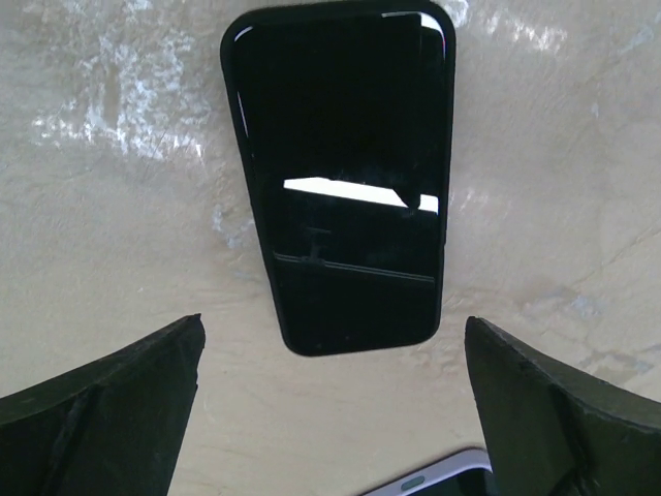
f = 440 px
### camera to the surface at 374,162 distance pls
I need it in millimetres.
Maybe 162mm.

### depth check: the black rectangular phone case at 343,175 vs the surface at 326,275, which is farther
The surface at 326,275 is further.

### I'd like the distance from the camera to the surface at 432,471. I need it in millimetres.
Estimated at 296mm.

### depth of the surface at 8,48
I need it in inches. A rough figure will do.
The depth is 6in.

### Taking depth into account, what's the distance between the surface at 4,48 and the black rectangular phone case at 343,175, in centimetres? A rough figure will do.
About 12cm.

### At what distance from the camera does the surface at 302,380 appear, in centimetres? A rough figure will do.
25cm from the camera.

